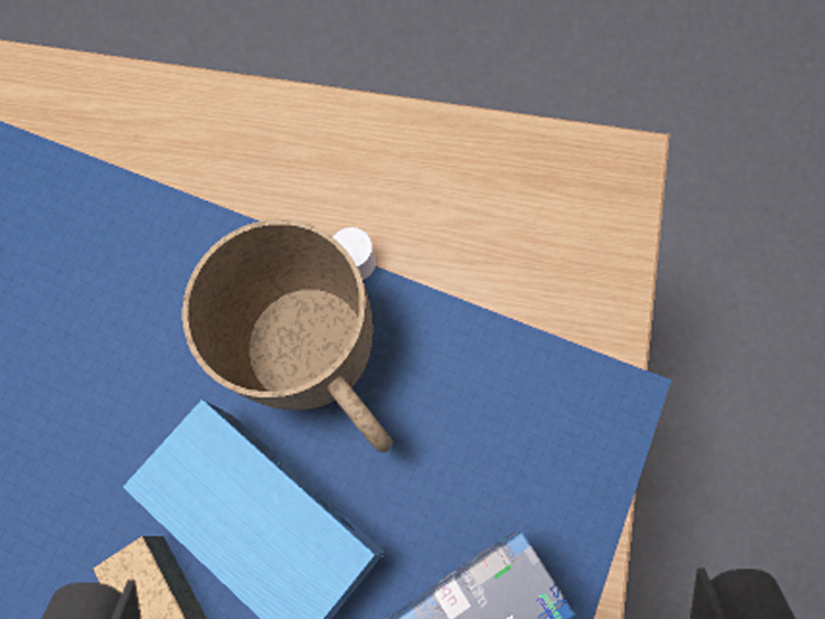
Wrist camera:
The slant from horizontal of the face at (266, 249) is 88 deg.
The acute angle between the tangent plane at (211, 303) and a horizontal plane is 88 deg.
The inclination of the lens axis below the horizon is 76 deg.
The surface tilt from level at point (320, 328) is 0 deg.
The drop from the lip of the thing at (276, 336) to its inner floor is 3.9 inches.
